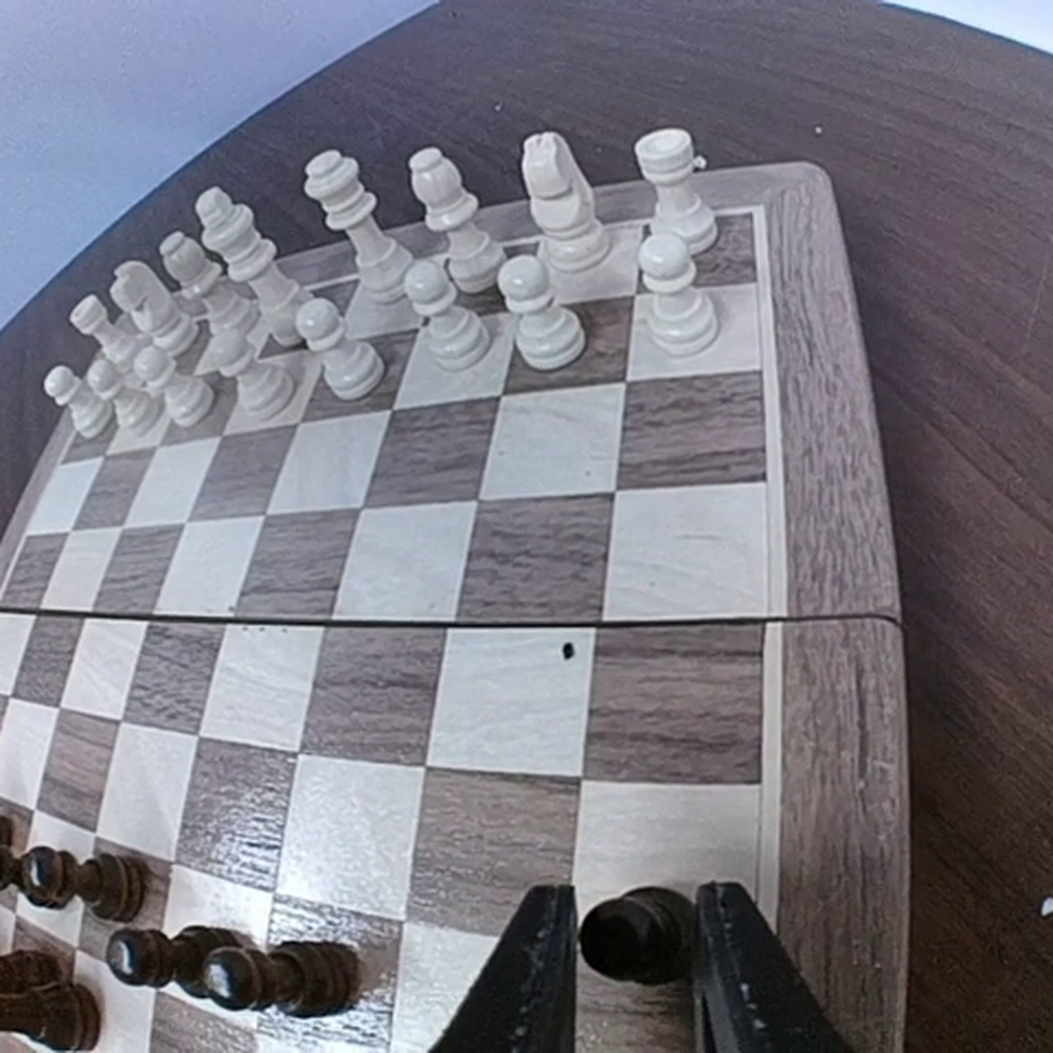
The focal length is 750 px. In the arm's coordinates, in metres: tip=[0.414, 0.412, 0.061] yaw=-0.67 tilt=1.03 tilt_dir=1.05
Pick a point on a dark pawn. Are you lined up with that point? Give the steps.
Dark pawn: pixel (301, 977)
Where the gripper would land if lowered vertically: (634, 918)
Gap right in the image: about -0.062 m
Gap up in the image: about -0.013 m
Image right, in the arm's axes = (cos(yaw), sin(yaw)) = (cos(-0.67), sin(-0.67)) = (0.784, -0.621)
Image up, in the arm's axes = (-sin(yaw), cos(yaw)) = (0.621, 0.784)
Move = gap right * image right + gap up * image up = -0.062 * (0.784, -0.621) + (-0.013) * (0.621, 0.784) = (-0.057, 0.028) m
Target = tip + move = (0.414, 0.412) + (-0.057, 0.028) = (0.357, 0.440) m
Distance to move = sqrt((-0.057)^2 + 0.028^2) = 0.064 m
Lined up (within 0.02 m)? 0.064 >= 0.02, so no
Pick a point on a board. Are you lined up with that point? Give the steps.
Board: pixel (389, 659)
Where the gripper would land if lowered vertically: (634, 918)
Gap right in the image: about -0.055 m
Gap up in the image: about 0.051 m
Image right, in the arm's axes = (cos(yaw), sin(yaw)) = (cos(-0.67), sin(-0.67)) = (0.784, -0.621)
Image up, in the arm's axes = (-sin(yaw), cos(yaw)) = (0.621, 0.784)
Move = gap right * image right + gap up * image up = -0.055 * (0.784, -0.621) + 0.051 * (0.621, 0.784) = (-0.011, 0.074) m
Target = tip + move = (0.414, 0.412) + (-0.011, 0.074) = (0.403, 0.486) m
Distance to move = sqrt((-0.011)^2 + 0.074^2) = 0.075 m
Lined up (within 0.02 m)? 0.075 >= 0.02, so no
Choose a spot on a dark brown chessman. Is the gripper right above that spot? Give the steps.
Dark brown chessman: pixel (108, 882)
Where the gripper would land if lowered vertically: (634, 918)
Gap right in the image: about -0.120 m
Gap up in the image: about -0.003 m
Image right, in the arm's axes = (cos(yaw), sin(yaw)) = (cos(-0.67), sin(-0.67)) = (0.784, -0.621)
Image up, in the arm's axes = (-sin(yaw), cos(yaw)) = (0.621, 0.784)
Move = gap right * image right + gap up * image up = -0.120 * (0.784, -0.621) + (-0.003) * (0.621, 0.784) = (-0.096, 0.072) m
Target = tip + move = (0.414, 0.412) + (-0.096, 0.072) = (0.318, 0.484) m
Distance to move = sqrt((-0.096)^2 + 0.072^2) = 0.120 m
Lined up (within 0.02 m)? 0.120 >= 0.02, so no
